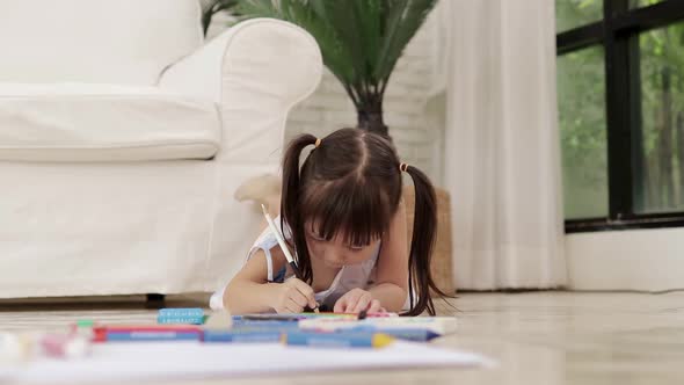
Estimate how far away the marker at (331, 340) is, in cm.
181.1
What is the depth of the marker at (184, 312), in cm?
231.8
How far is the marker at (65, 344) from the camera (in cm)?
169.1
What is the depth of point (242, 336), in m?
1.869
